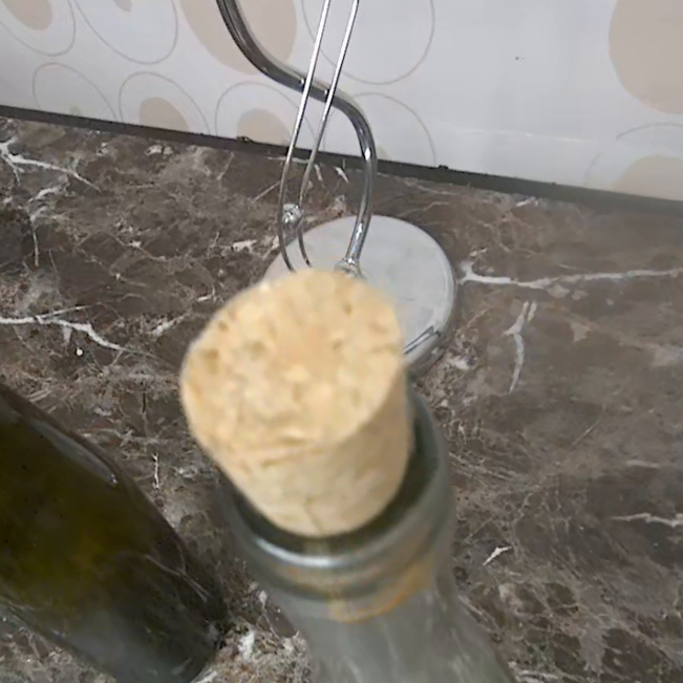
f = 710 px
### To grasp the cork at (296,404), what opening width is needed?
2.1 centimetres

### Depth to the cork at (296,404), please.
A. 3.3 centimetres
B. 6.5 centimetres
B

